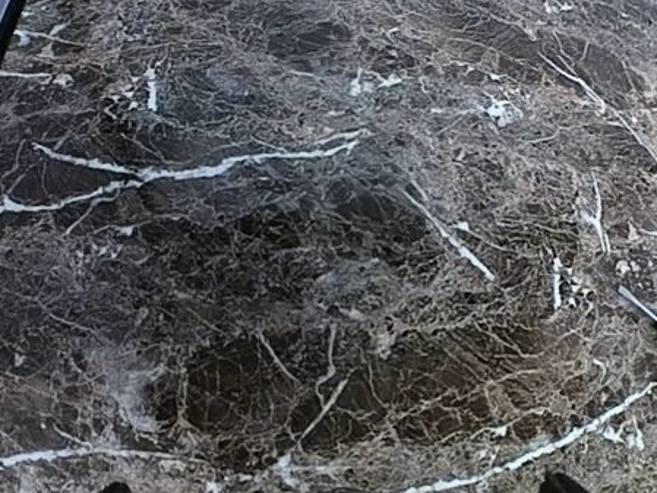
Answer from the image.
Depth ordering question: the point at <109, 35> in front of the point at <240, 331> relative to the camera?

No.

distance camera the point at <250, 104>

~34.0 centimeters.

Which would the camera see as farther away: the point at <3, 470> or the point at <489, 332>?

The point at <489, 332>.

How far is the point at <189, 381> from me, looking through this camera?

~27.4 centimeters.

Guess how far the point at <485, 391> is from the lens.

~30.1 centimeters.

